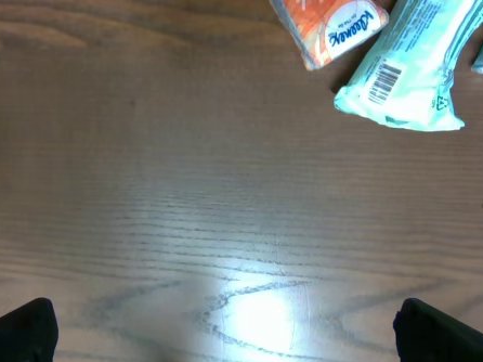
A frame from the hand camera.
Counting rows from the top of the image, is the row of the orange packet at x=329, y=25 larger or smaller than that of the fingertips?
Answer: smaller
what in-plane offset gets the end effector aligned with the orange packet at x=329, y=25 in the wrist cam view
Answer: 6.4 cm to the right, then 7.2 cm up
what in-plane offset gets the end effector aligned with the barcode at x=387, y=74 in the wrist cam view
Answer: 10.2 cm to the right, then 4.5 cm up
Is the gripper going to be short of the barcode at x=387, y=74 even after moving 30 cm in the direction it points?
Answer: no
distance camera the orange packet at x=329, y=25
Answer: about 20.7 cm
